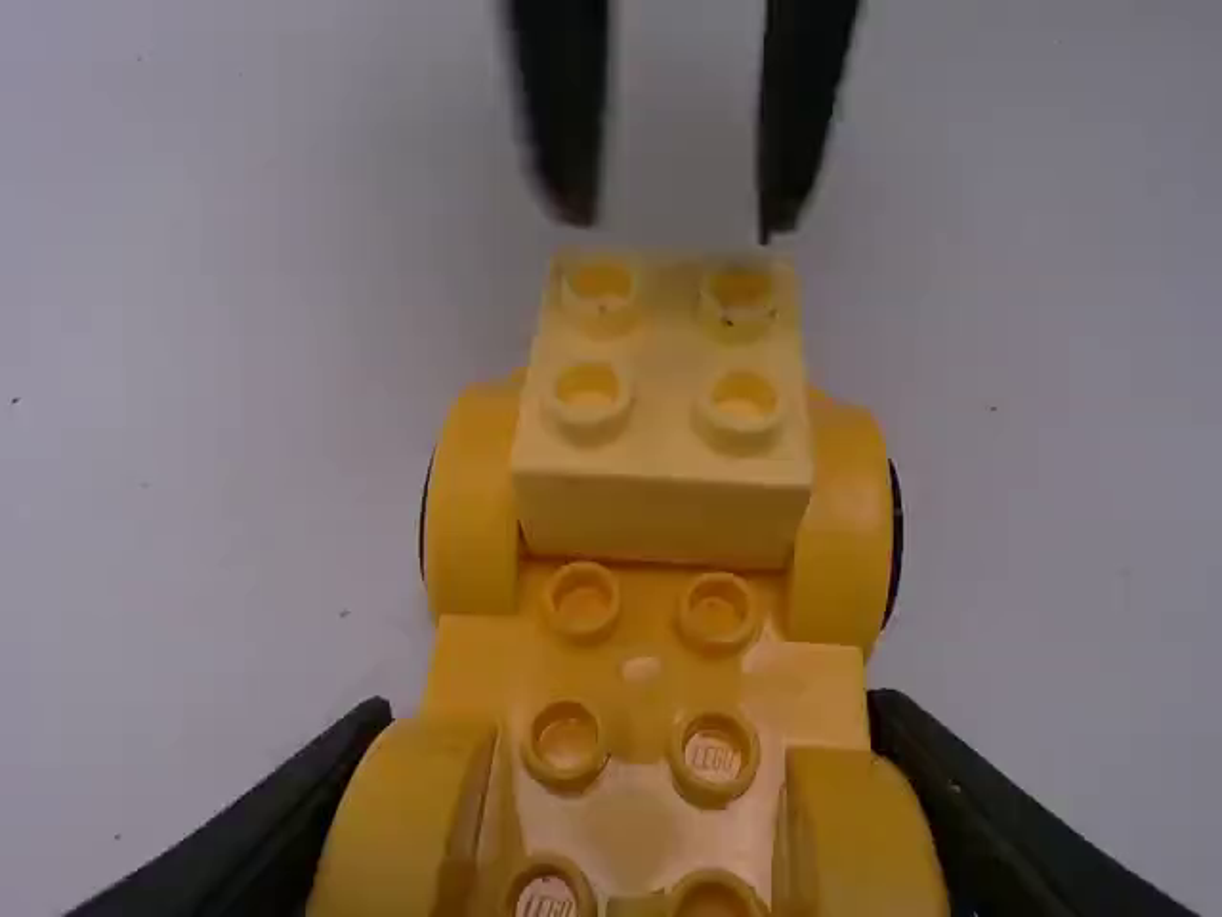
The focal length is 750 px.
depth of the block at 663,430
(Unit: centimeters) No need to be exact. The camera is 8 centimeters from the block at 663,430.
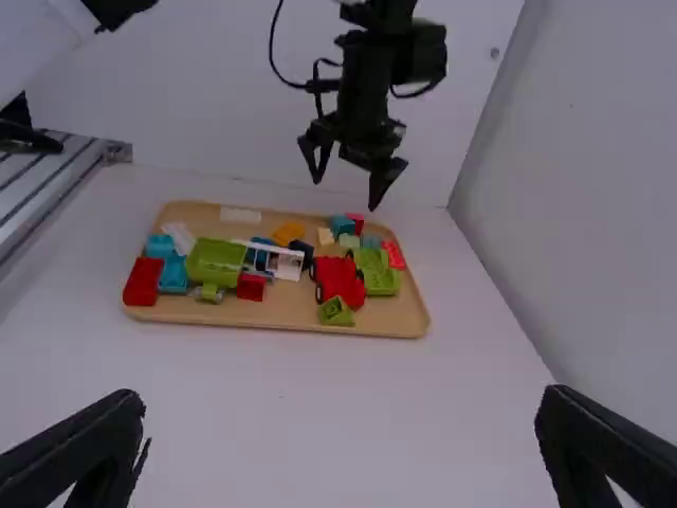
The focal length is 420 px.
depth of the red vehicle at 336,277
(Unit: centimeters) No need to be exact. The camera is 55 centimeters from the red vehicle at 336,277.
